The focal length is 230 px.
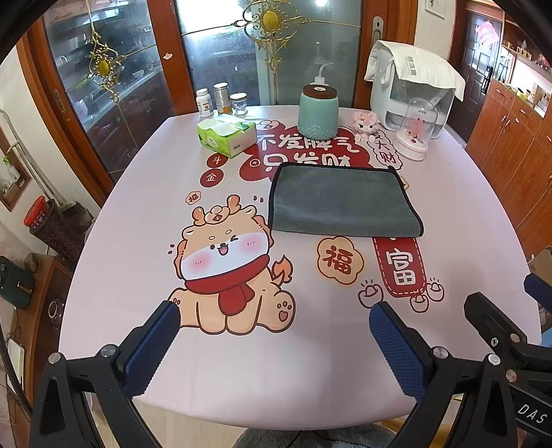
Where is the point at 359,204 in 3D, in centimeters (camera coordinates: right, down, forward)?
(16.6, -4.0, 42.5)

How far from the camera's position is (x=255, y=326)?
304mm

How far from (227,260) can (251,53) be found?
0.699 meters

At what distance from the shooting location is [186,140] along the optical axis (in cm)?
62.3

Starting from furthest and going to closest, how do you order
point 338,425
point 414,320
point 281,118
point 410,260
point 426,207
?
1. point 281,118
2. point 426,207
3. point 410,260
4. point 414,320
5. point 338,425

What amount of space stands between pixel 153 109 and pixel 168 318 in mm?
1050

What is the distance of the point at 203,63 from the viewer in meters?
0.632

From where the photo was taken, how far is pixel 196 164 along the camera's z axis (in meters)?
0.543

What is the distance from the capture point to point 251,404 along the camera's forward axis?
23.4cm

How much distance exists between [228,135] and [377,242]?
1.320 feet

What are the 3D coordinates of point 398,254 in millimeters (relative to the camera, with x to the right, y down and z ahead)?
(222, 53, 364)

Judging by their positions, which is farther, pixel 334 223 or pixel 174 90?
pixel 174 90

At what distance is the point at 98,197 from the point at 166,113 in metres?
0.733

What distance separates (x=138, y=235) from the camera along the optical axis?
0.414 meters

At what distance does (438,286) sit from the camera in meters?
0.319

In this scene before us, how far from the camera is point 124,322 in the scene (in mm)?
302

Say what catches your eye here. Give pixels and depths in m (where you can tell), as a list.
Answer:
- cloth (427, 68)
- table (127, 270): 0.365 m
- grey towel (342, 200): 0.433 m
- glass dome ornament (417, 132)
- teal canister (318, 108): 0.506 m
- green tissue box (226, 136): 0.502 m

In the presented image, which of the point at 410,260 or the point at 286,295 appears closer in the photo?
the point at 286,295
